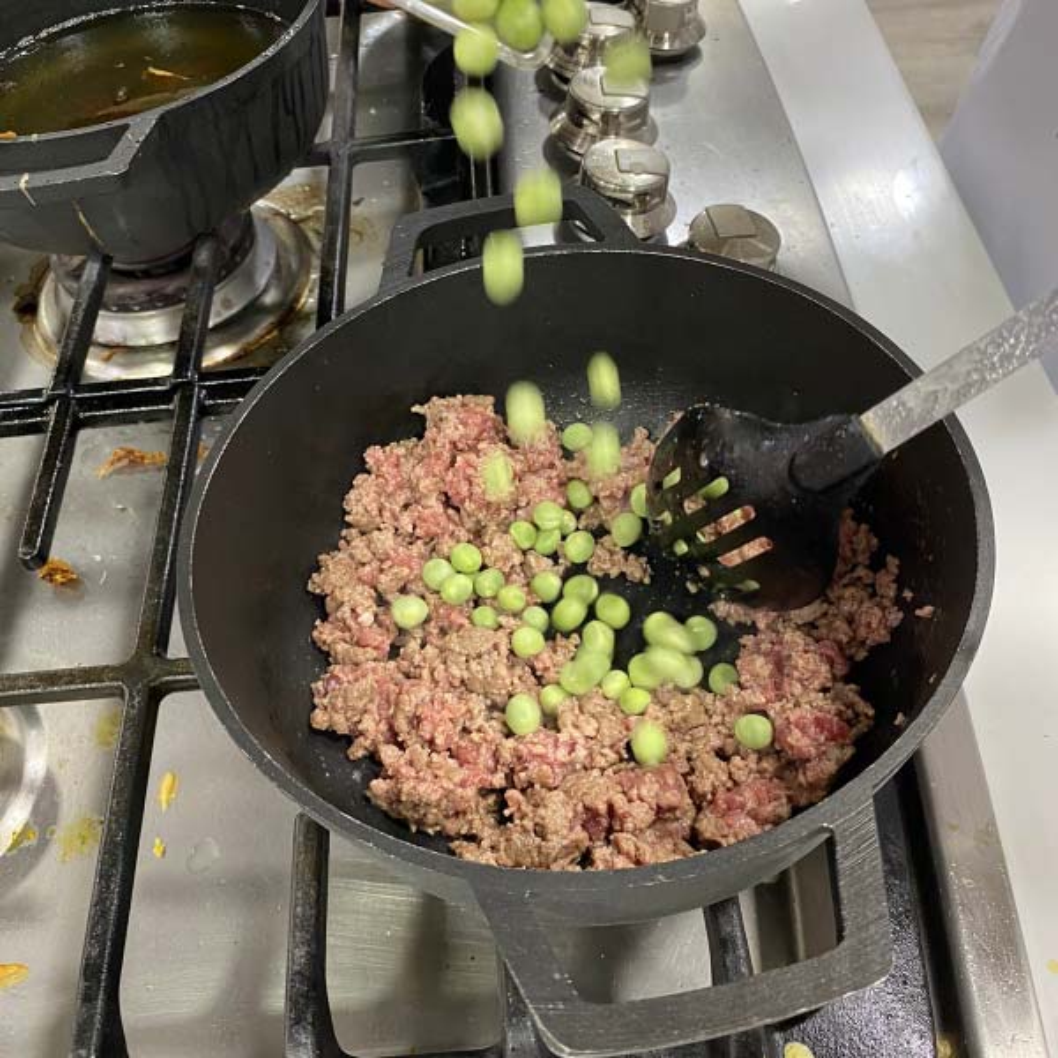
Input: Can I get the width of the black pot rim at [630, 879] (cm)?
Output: about 24.3 centimetres
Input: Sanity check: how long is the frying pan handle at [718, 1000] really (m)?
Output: about 0.110 metres
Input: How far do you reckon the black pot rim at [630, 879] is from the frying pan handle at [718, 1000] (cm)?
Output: about 4.4 centimetres
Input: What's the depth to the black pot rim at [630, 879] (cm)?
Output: about 44.2 centimetres
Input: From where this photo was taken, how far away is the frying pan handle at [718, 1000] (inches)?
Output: about 16.8 inches
